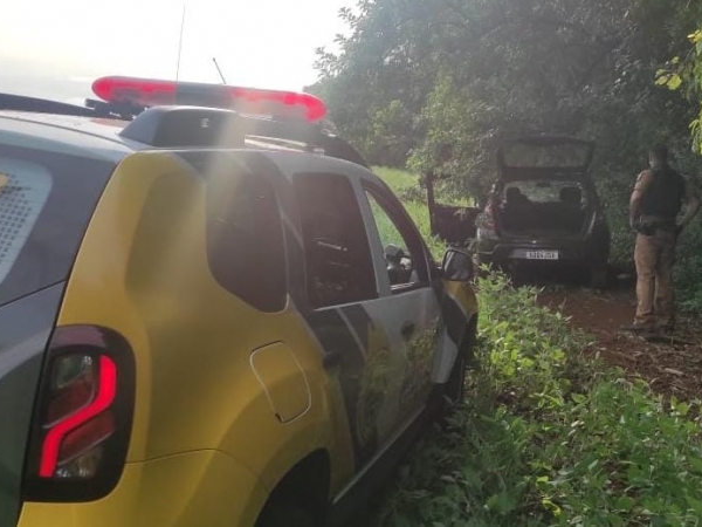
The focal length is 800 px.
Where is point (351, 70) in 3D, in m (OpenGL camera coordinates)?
(0.01, 3.46, -14.45)

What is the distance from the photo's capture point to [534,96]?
13041mm

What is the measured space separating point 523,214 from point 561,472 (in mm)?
7309

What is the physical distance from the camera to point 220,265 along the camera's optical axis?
2172 mm

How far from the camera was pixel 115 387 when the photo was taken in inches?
70.5

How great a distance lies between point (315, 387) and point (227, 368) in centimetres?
46

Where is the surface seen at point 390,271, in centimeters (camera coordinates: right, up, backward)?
(19, -4, -389)

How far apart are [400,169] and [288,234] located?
98.9ft

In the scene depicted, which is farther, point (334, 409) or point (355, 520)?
point (355, 520)

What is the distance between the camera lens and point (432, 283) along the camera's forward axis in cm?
413

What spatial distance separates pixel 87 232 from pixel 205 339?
0.38m

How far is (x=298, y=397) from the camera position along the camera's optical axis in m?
2.32

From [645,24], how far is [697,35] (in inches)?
257

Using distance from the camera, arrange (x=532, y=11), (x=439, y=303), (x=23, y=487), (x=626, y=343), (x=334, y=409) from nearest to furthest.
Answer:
(x=23, y=487) → (x=334, y=409) → (x=439, y=303) → (x=626, y=343) → (x=532, y=11)

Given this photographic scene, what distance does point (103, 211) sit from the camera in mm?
1907

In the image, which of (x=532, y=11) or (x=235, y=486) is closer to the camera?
(x=235, y=486)

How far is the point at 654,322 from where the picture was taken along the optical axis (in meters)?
7.78

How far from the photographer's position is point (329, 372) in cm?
258

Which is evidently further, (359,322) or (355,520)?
(355,520)

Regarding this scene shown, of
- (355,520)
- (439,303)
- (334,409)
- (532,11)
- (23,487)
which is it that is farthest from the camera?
(532,11)

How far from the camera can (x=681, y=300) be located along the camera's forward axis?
906 centimetres

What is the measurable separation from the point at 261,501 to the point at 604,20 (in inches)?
470

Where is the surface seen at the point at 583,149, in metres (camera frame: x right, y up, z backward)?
(3.42, 1.68, -11.80)
